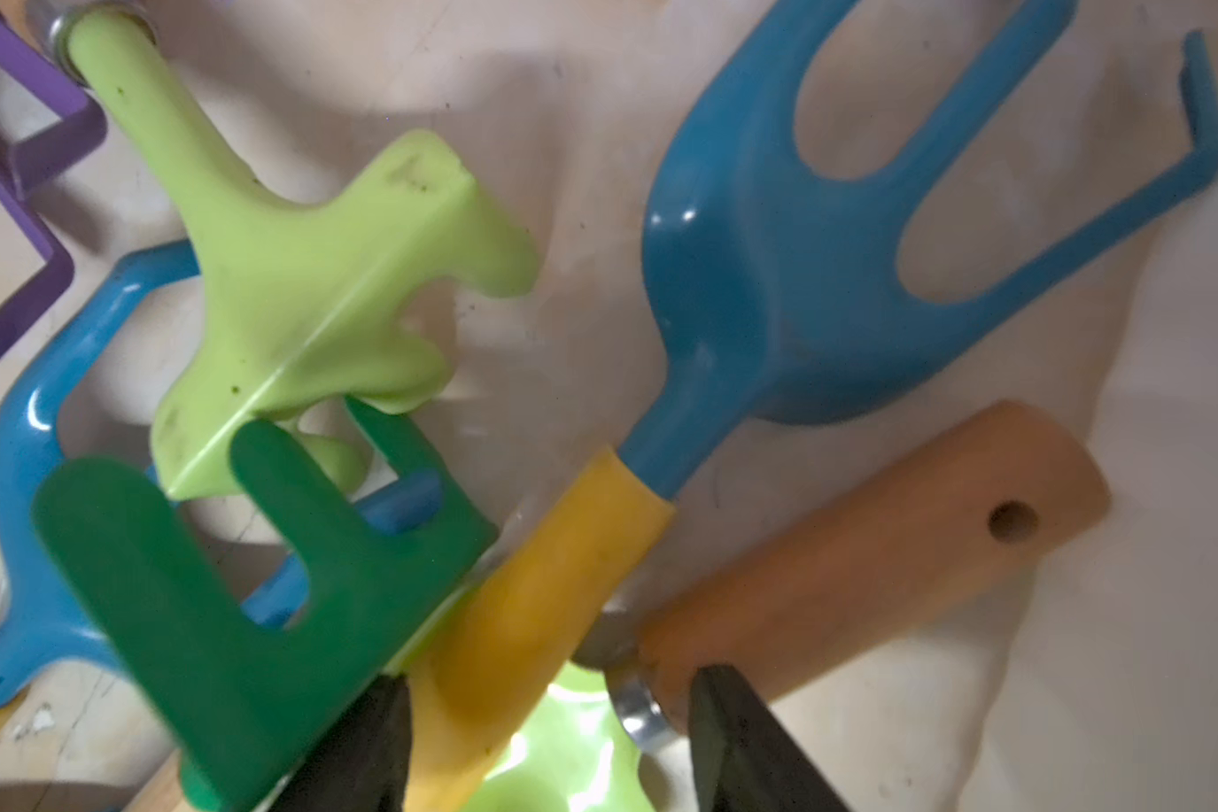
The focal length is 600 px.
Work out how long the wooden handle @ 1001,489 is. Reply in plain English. The real-world length of the wooden handle @ 1001,489 comes to approximately 8.0 cm.
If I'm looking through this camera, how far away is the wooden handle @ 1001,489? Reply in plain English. In this image, the depth of the wooden handle @ 1001,489 is roughly 9.6 cm.
